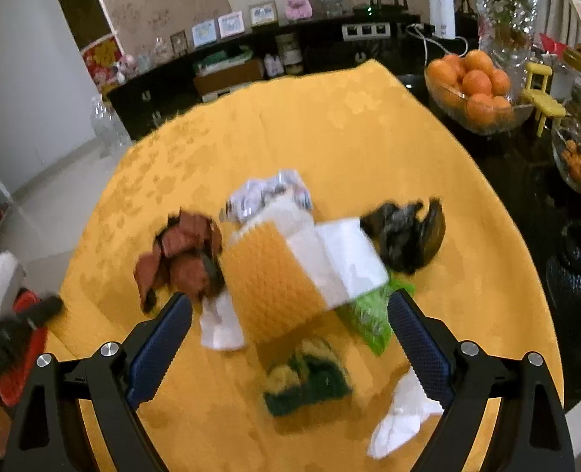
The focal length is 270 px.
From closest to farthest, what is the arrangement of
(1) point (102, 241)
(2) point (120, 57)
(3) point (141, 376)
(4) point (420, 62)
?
(3) point (141, 376)
(1) point (102, 241)
(4) point (420, 62)
(2) point (120, 57)

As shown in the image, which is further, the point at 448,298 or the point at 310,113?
the point at 310,113

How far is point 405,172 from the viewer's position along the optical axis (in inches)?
10.61

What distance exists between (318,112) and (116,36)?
1773 millimetres

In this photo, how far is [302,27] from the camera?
937 mm

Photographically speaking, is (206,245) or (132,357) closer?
(132,357)

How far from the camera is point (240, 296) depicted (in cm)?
18.5

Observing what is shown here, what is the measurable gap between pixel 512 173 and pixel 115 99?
65.20 inches

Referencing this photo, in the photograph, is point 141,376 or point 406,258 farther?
point 406,258

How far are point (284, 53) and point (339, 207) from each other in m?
1.319

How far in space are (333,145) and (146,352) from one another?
0.315 metres

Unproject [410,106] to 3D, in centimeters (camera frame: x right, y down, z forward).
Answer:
(18.7, -19.8, 34.7)

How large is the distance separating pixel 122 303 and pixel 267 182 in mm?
207

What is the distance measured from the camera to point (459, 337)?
0.159 metres

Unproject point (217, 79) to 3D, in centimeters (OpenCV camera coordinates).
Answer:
(-37.5, -79.7, 116.2)

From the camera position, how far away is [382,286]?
190 millimetres

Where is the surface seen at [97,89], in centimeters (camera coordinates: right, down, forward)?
(-145.5, -107.8, 137.2)

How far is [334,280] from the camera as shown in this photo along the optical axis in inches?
7.22

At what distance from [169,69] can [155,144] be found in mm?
945

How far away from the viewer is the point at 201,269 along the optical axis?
0.202 metres

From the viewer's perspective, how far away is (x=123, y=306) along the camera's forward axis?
240 mm

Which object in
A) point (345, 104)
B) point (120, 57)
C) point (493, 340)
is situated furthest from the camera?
point (120, 57)

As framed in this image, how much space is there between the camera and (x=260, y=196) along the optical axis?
260mm
